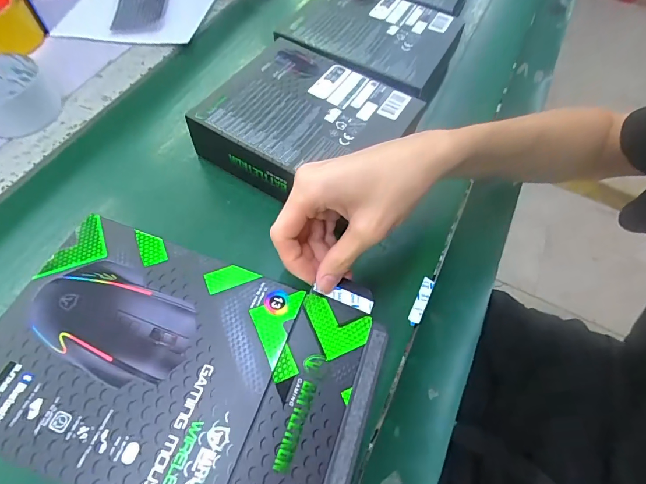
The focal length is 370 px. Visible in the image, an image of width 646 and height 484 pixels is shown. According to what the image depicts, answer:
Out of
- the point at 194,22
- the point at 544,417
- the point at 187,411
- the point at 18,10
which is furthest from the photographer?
the point at 194,22

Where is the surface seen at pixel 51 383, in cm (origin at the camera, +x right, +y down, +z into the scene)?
(-16.4, 8.5, 22.2)

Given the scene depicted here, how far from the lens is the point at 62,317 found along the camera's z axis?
241 mm

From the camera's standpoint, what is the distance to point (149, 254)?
270 mm

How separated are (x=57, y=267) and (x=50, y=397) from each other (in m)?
0.088

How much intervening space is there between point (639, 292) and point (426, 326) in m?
1.288

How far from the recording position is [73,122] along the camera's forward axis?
0.389 metres

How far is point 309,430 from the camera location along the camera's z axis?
9.10 inches

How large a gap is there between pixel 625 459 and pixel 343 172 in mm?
322

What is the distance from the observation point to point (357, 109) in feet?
1.212

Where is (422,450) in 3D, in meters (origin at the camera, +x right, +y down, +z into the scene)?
(0.072, 0.152, 0.271)

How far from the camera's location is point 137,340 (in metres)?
0.239

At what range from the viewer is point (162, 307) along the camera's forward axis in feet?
0.826

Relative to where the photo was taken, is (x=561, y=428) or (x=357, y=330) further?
(x=561, y=428)

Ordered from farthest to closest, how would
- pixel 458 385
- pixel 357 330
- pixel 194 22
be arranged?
pixel 194 22 → pixel 458 385 → pixel 357 330

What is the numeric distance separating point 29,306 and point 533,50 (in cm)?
65.7

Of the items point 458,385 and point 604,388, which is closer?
point 458,385

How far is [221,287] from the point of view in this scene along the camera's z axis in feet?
0.865

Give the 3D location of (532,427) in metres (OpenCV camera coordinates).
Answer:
(0.207, 0.183, 0.371)

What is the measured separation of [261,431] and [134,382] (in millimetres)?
84

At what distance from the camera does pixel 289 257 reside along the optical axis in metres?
0.258

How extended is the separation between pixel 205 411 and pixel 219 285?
0.269 ft

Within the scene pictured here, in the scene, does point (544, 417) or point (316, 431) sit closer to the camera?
point (316, 431)
